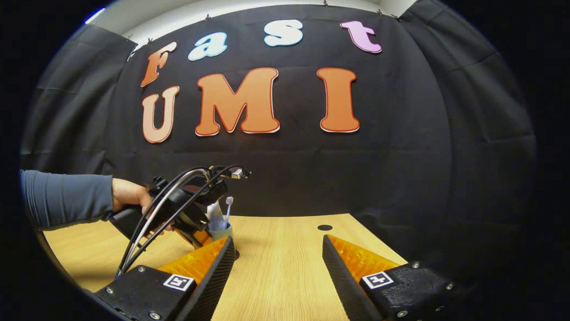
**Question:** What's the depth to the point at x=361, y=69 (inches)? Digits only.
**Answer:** 23.4

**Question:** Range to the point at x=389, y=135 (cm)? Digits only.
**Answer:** 61.2

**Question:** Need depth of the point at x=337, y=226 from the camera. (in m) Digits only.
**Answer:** 0.570

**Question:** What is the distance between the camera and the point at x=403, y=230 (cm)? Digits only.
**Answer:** 63.5

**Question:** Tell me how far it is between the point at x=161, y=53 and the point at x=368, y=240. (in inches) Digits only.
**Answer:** 57.4

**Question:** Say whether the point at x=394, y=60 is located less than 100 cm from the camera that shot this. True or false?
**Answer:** True.

